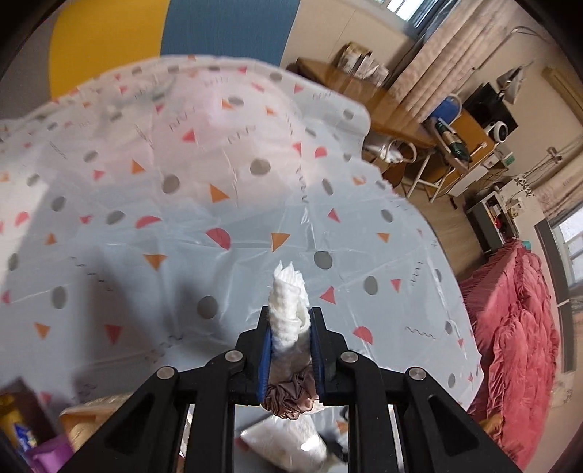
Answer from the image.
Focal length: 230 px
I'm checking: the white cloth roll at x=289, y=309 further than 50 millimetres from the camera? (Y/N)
Y

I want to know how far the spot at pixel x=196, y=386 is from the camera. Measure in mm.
From the viewpoint of this photo, the spot at pixel x=196, y=386 is 57 millimetres away.

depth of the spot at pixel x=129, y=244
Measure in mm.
The scene depth at the spot at pixel x=129, y=244 is 238 millimetres.

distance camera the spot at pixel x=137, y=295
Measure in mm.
Measured from the camera, the spot at pixel x=137, y=295 is 213 millimetres away.

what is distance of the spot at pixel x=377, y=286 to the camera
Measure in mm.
The distance from the camera to the spot at pixel x=377, y=286 comes out to 349 millimetres.

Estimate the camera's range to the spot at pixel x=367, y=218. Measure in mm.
The spot at pixel x=367, y=218 sits 414 millimetres from the camera.

